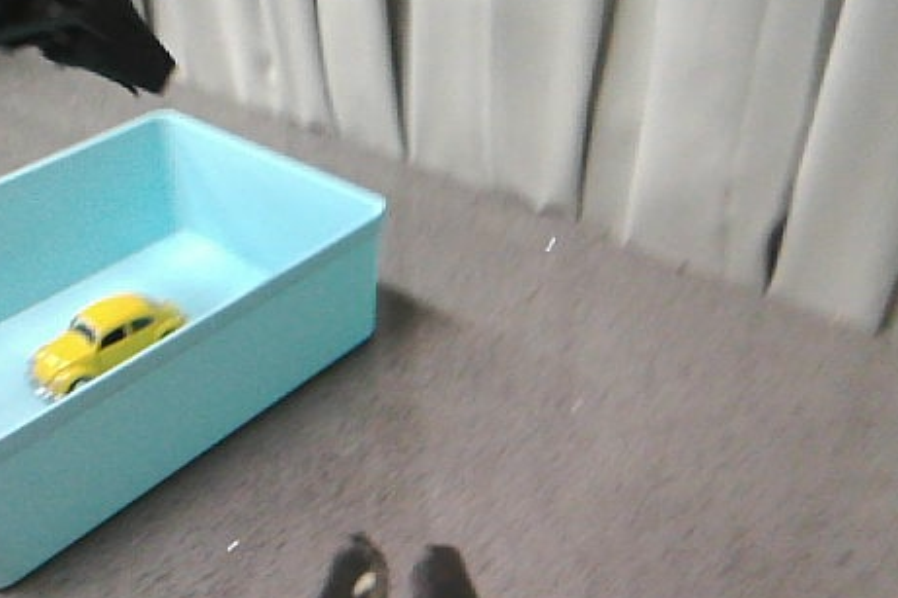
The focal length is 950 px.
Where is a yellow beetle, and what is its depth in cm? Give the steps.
Pixel: (119, 326)
Edges: (29, 379), (159, 302)
Apparent size = sqrt((159 - 29)**2 + (379 - 302)**2) = 151 px
Actual size ~ 9.7 cm
Distance = focal length * actual size / apparent size = 950 * 9.7 / 151 = 61.0 cm
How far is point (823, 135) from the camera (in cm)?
59.9
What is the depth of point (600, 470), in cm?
57.0
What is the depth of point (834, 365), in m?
0.637
